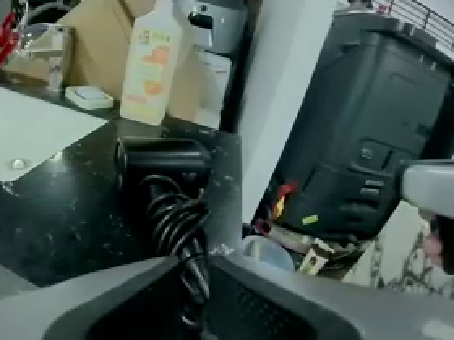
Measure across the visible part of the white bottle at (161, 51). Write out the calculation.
Real size ≈ 10.0 cm
Edge pixels: (131, 46), (179, 54)
Size in the image = √((179 - 131)² + (54 - 46)²) = 49 px
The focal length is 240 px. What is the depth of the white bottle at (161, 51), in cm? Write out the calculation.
Depth = focal length × real size / size in the image = 240 × 10.0 / 49 = 49.0 cm
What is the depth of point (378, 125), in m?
0.793
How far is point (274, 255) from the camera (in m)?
1.010
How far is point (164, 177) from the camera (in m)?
0.272
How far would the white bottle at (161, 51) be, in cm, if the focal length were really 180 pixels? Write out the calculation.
Depth = focal length × real size / size in the image = 180 × 10.0 / 49 = 36.7 cm
